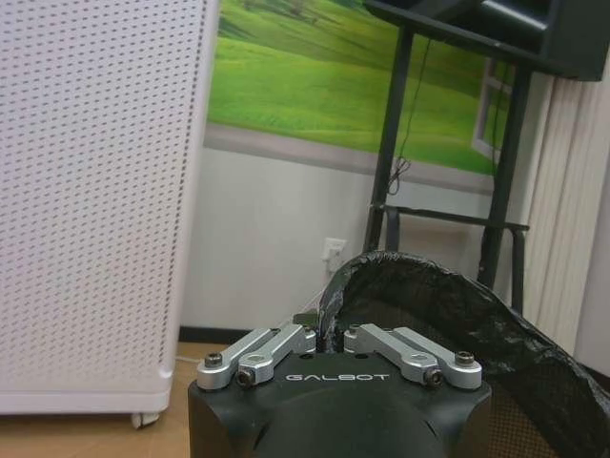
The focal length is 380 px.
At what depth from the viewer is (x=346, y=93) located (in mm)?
1373

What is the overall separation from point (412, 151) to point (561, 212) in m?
0.657

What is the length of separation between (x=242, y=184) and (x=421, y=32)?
774mm

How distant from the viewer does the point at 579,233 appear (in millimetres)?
1523

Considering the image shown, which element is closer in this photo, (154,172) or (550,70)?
(154,172)

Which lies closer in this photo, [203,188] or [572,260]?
[203,188]

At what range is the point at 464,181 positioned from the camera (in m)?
1.539

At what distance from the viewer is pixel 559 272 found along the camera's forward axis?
1.524 metres

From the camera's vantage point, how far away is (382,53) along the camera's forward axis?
1.390 m

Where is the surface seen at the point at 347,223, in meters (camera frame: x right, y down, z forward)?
(0.154, -0.042, 1.434)

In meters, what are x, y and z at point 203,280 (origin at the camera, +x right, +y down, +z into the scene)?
(-0.366, 0.160, 1.328)

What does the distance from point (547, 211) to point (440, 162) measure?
461 mm

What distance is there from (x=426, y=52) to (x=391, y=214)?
2.297ft

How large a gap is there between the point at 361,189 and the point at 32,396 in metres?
1.137

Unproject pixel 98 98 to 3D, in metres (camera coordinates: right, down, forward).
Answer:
(-0.402, -0.263, 0.718)

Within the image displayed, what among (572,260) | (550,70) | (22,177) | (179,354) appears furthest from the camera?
(572,260)

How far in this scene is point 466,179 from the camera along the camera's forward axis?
5.057 feet

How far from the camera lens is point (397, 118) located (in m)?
1.281

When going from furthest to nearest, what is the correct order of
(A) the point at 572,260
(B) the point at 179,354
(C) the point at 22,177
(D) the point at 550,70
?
1. (A) the point at 572,260
2. (D) the point at 550,70
3. (B) the point at 179,354
4. (C) the point at 22,177

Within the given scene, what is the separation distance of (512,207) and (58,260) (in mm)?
1550

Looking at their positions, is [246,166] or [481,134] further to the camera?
[481,134]

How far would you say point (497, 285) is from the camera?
1.538 metres

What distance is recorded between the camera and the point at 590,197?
59.74 inches
